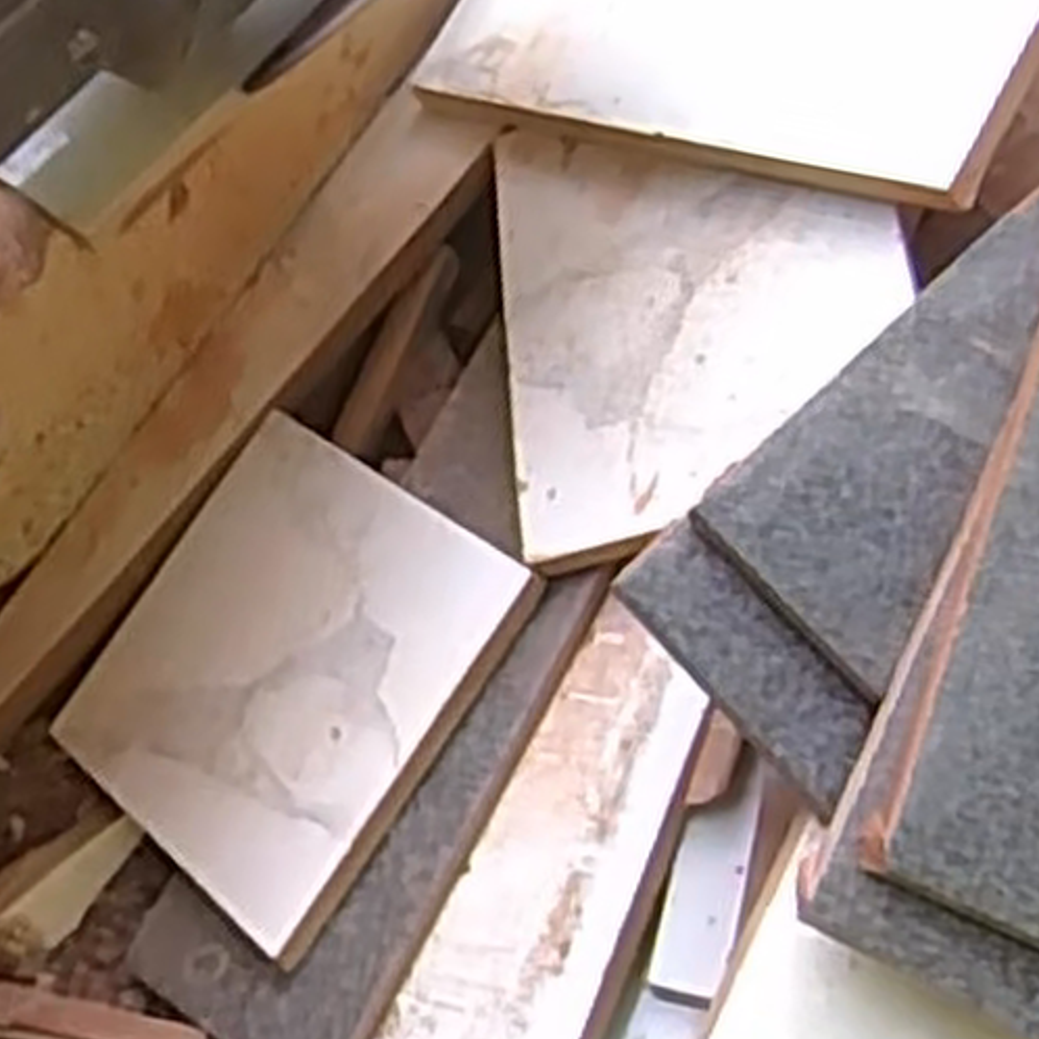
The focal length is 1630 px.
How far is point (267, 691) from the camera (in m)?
0.352
